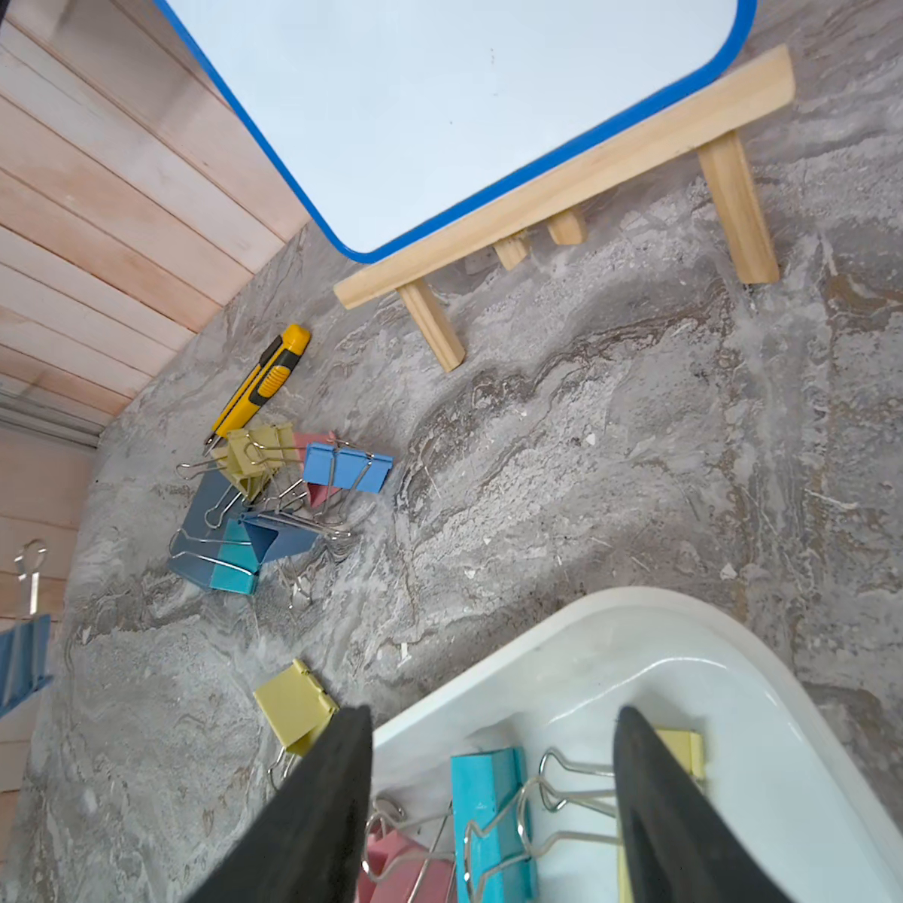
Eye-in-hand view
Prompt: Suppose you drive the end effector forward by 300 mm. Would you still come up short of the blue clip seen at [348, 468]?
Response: nope

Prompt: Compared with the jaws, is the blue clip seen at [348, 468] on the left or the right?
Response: left

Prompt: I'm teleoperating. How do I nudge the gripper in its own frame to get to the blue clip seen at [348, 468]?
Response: 97 mm left, then 73 mm down, then 227 mm forward

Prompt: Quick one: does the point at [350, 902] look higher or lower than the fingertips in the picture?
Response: lower

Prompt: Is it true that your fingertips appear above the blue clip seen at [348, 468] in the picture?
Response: nope

